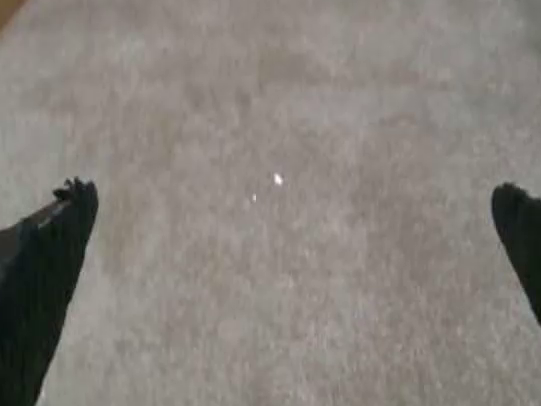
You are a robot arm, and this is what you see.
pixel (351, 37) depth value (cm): 58.9
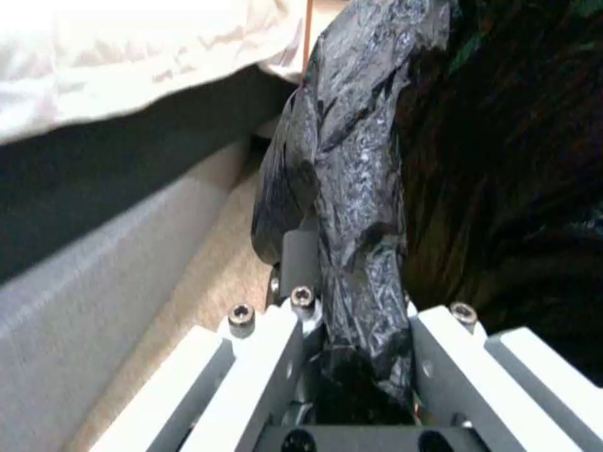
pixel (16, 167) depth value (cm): 28.3
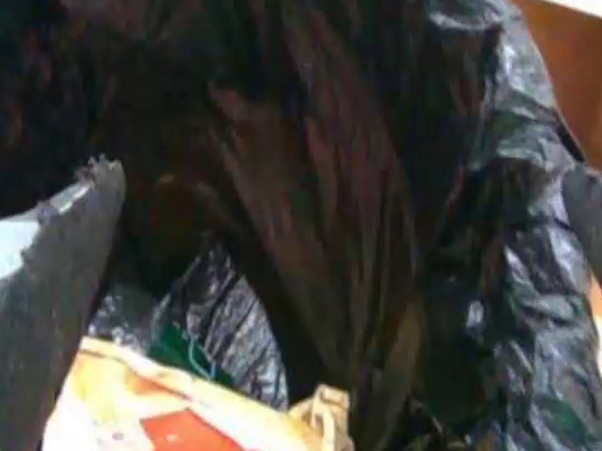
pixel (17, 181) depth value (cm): 25.7
